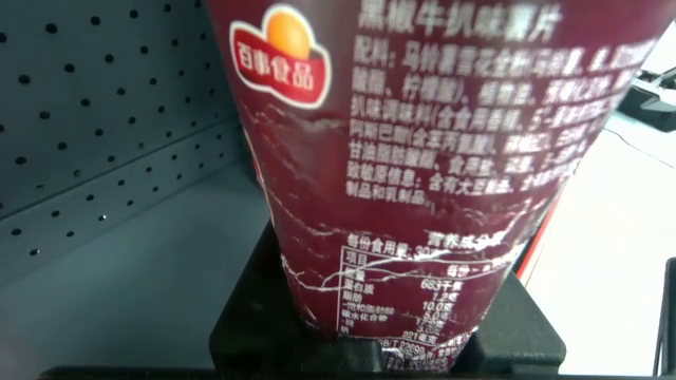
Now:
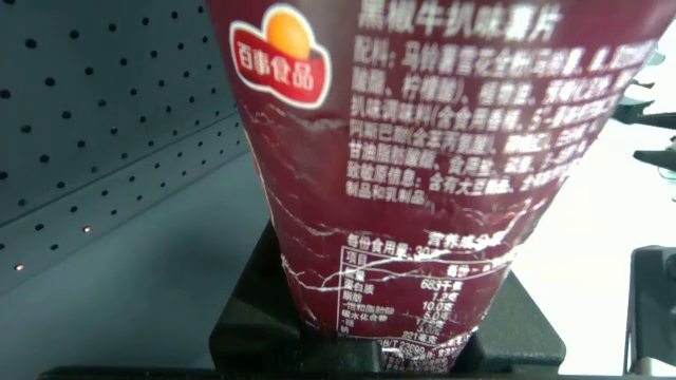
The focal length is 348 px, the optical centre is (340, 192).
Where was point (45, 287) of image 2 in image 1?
[59, 275]
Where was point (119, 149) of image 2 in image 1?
[138, 138]
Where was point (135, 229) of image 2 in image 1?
[150, 220]
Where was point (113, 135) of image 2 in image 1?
[132, 124]
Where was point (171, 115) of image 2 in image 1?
[191, 106]
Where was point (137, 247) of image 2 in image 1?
[151, 238]
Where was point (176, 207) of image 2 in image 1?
[192, 200]
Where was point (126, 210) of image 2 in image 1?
[141, 201]
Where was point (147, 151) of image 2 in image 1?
[165, 142]
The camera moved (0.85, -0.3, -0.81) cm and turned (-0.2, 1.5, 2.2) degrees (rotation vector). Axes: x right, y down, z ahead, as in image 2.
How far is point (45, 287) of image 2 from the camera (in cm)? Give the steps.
In image 1: (59, 275)
Lens distortion: small
With the camera's turn undone = (59, 275) rotated by (0.2, -1.5, -2.2) degrees = (47, 287)
Parallax in x = 47 − 45 = 2 px, too small to triangulate
Depth ≈ 26.6 cm
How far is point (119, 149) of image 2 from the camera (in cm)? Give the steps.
In image 1: (138, 138)
Lens distortion: small
With the camera's turn undone = (138, 138) rotated by (0.2, -1.5, -2.2) degrees = (124, 144)
Parallax in x = 124 − 119 = 5 px, too small to triangulate
Depth ≈ 28.5 cm
